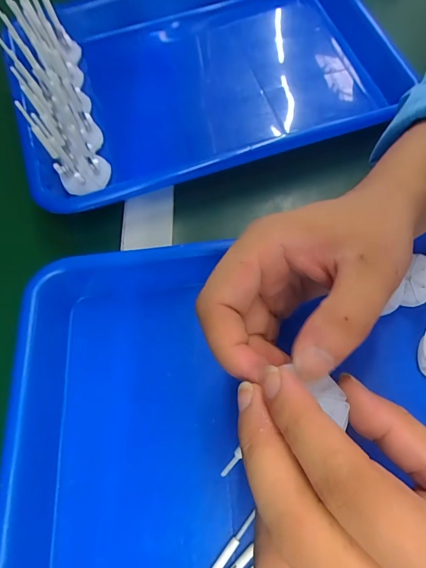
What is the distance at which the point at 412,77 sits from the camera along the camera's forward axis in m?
0.319

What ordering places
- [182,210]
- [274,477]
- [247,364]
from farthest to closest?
1. [182,210]
2. [247,364]
3. [274,477]

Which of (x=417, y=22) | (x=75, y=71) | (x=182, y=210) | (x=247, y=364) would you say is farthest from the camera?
(x=417, y=22)

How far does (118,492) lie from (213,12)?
18.33 inches

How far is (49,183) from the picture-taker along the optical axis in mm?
331

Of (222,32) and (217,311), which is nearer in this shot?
(217,311)

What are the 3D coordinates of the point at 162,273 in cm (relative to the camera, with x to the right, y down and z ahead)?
(-3.2, -0.4, 26.9)

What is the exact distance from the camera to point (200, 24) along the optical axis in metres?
0.437

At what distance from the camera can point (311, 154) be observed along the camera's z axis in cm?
32.5

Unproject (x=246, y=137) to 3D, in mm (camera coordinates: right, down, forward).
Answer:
(34, -127, 348)

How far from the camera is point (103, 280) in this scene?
0.888 feet

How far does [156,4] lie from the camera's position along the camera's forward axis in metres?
0.421

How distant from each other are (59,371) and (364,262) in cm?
20.6

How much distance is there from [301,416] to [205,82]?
350mm

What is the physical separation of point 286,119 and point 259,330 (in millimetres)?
245

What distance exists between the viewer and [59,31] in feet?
1.305

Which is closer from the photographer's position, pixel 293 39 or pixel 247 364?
pixel 247 364

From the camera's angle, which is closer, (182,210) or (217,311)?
(217,311)

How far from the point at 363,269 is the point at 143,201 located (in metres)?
0.214

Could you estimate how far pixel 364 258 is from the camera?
157 millimetres

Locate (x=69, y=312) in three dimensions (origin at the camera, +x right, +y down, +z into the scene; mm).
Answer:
(-93, 22, 268)

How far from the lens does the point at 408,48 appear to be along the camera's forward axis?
52.7 cm

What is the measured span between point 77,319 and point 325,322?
18.3 cm
